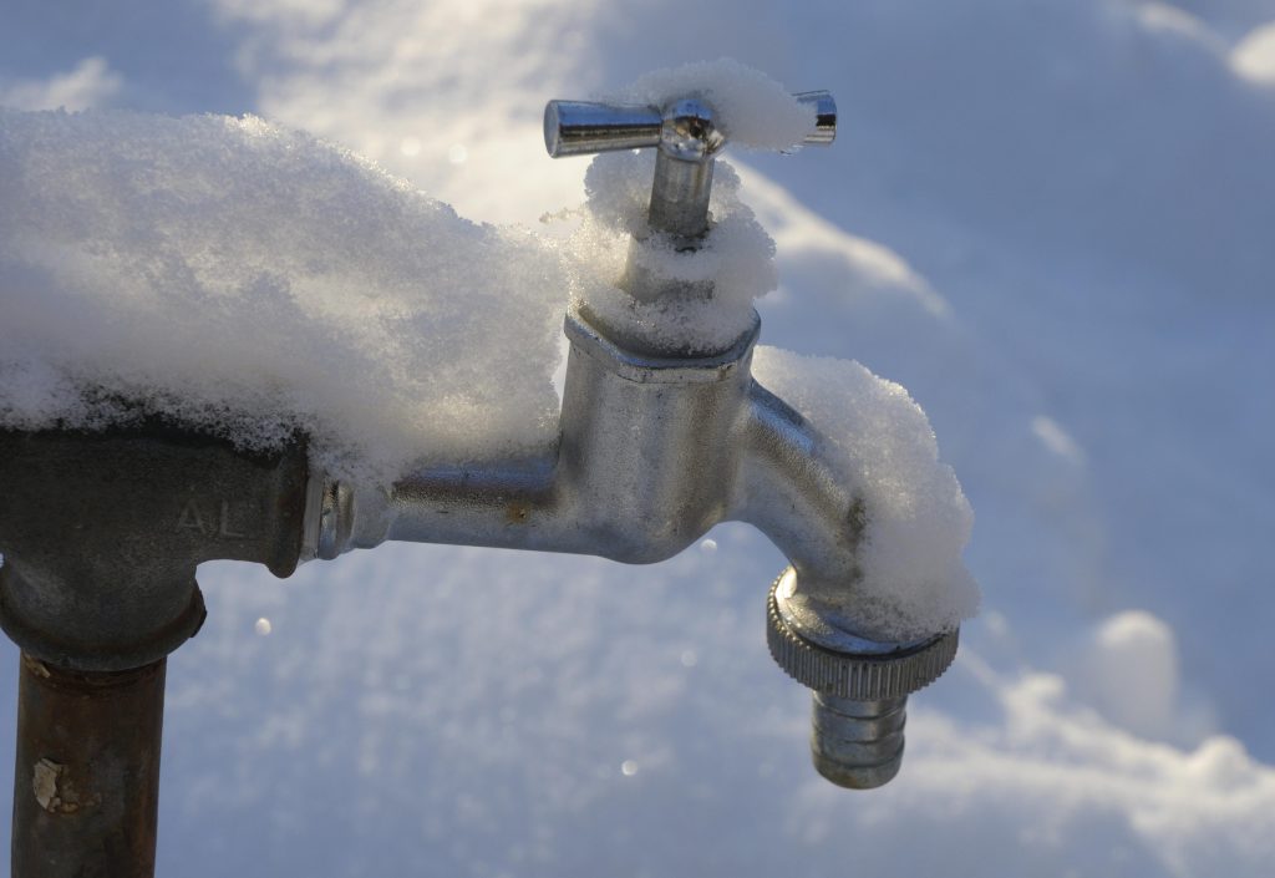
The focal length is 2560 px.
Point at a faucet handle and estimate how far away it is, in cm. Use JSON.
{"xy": [659, 125], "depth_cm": 39.9}
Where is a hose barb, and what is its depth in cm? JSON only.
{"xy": [853, 690], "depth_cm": 46.4}
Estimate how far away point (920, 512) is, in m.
0.458
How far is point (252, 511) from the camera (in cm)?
41.3
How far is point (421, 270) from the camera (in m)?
0.437
